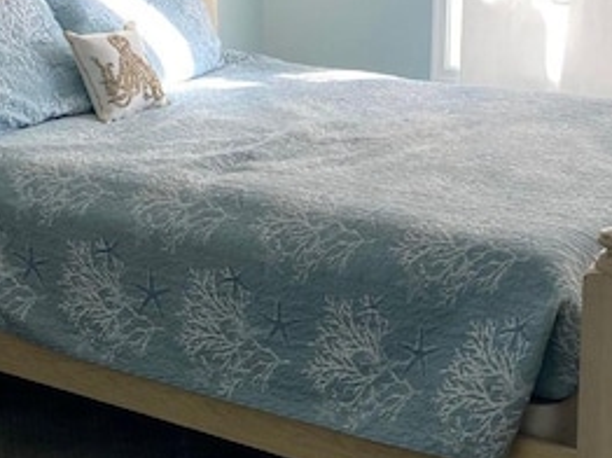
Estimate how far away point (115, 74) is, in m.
3.71
